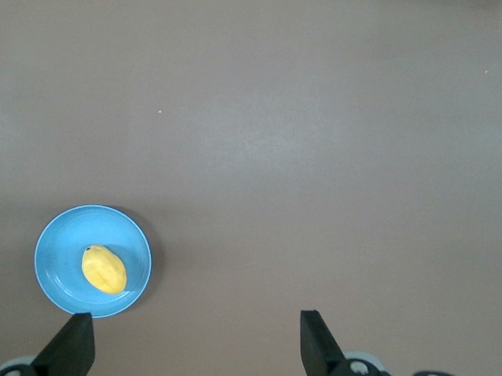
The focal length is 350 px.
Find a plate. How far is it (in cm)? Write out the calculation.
Position in the image: (54, 242)
Edges: (34, 261), (151, 261)
Apparent size = 151 - 34 = 117 px
Actual size ≈ 19.8 cm
Distance = focal length * actual size / apparent size = 350 * 19.8 / 117 = 59.2 cm
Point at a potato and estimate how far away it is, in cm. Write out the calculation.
Position in the image: (105, 269)
Edges: (85, 251), (123, 289)
Apparent size = sqrt((123 - 85)^2 + (289 - 251)^2) = 54 px
Actual size ≈ 9.0 cm
Distance = focal length * actual size / apparent size = 350 * 9.0 / 54 = 58.3 cm
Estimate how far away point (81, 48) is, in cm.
59.1
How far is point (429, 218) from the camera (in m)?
0.646
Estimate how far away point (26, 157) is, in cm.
60.2
